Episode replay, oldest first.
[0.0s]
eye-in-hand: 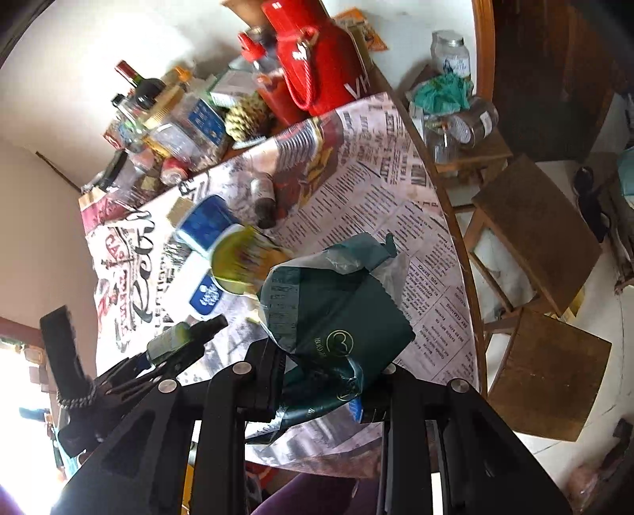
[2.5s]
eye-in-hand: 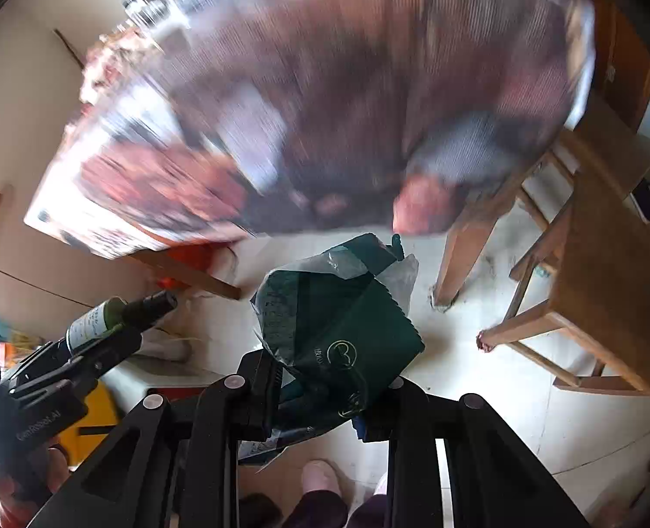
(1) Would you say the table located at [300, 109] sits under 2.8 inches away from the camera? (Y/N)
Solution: N
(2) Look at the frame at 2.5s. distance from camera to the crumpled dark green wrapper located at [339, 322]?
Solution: Close to 3.2 inches.
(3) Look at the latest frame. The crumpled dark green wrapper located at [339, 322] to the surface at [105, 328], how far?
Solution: I'd say 6.2 inches.
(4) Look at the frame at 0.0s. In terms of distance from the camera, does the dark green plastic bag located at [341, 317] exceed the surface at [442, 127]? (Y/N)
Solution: N
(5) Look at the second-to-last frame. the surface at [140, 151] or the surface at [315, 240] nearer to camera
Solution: The surface at [315, 240].
